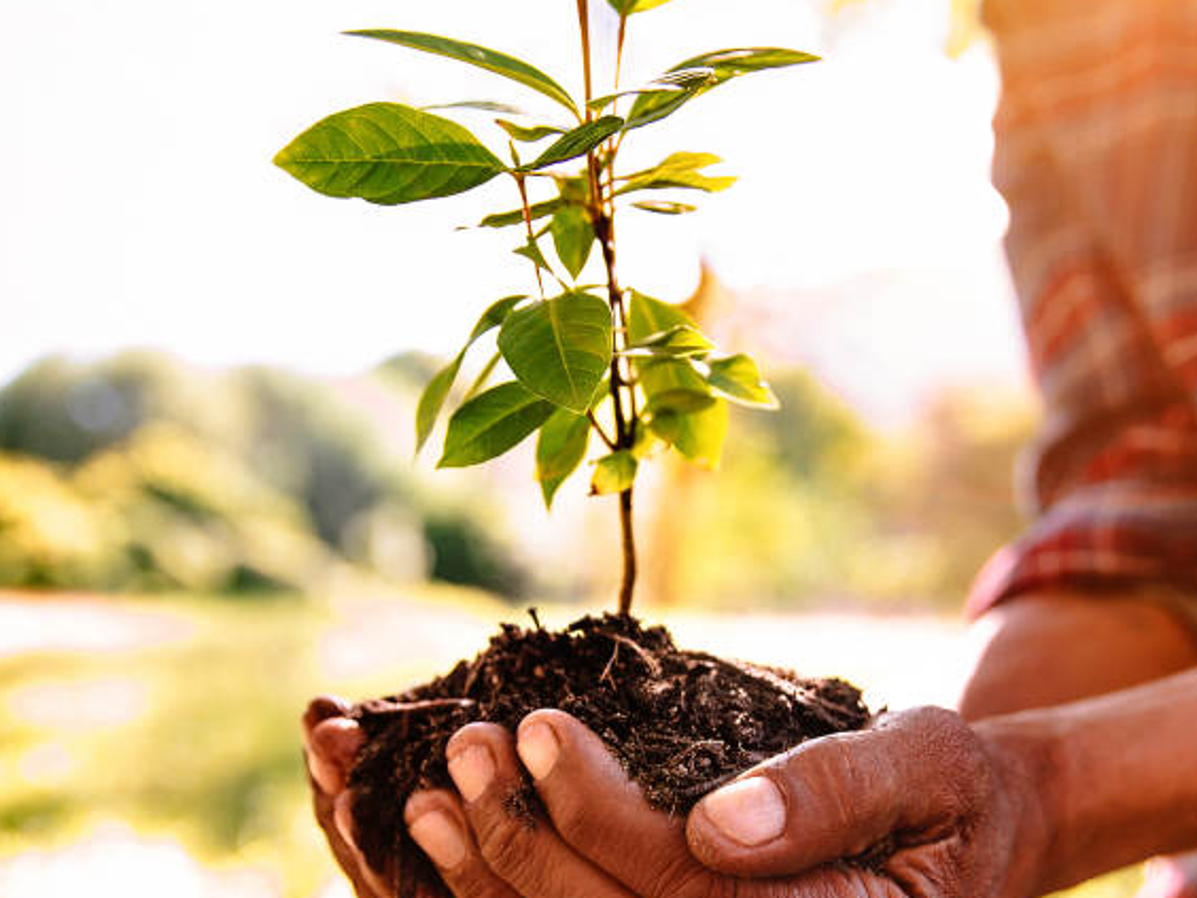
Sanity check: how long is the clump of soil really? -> roughly 0.140 meters
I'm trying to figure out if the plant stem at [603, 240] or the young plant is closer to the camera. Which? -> the young plant
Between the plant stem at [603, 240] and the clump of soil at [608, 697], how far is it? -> roughly 0.123 meters
